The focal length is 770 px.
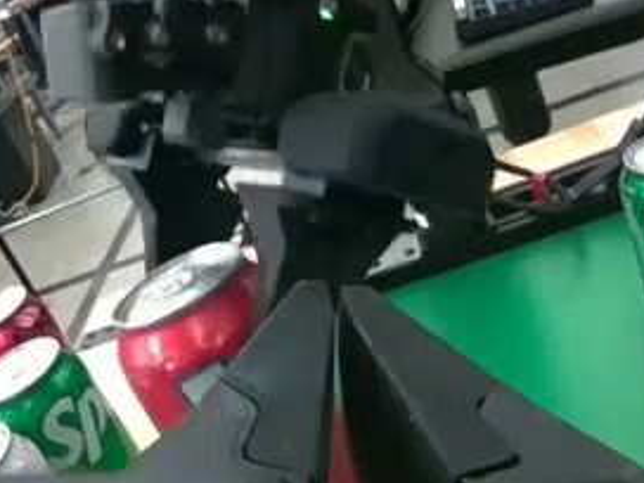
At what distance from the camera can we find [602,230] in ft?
2.045

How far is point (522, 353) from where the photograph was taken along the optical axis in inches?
21.19

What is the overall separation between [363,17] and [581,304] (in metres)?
0.344

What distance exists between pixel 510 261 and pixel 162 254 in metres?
0.388

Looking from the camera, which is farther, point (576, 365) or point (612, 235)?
point (612, 235)

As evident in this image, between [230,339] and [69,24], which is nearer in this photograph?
[69,24]

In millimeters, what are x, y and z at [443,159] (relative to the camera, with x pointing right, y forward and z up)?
(35, 224, 24)

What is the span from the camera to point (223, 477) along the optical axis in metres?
0.057

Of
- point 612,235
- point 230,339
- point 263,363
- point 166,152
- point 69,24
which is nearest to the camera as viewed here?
point 263,363

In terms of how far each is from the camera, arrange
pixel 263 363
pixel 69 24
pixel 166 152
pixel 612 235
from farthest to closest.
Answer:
1. pixel 612 235
2. pixel 166 152
3. pixel 69 24
4. pixel 263 363

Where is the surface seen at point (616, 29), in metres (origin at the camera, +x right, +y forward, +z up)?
(0.333, 0.880, 0.242)

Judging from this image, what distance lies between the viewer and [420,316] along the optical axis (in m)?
0.618

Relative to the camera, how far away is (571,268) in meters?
0.596

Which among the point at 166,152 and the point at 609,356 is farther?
the point at 609,356

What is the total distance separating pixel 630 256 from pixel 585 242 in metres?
0.042

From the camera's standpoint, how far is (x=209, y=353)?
259 millimetres

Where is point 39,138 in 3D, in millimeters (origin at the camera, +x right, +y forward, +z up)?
(-1718, 4499, 623)

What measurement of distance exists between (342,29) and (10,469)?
0.251 metres

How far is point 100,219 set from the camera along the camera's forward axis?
12.359 ft

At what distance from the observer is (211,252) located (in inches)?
11.41

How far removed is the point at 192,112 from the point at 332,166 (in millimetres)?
75

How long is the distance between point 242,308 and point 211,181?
0.081m

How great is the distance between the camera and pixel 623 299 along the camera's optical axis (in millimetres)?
547
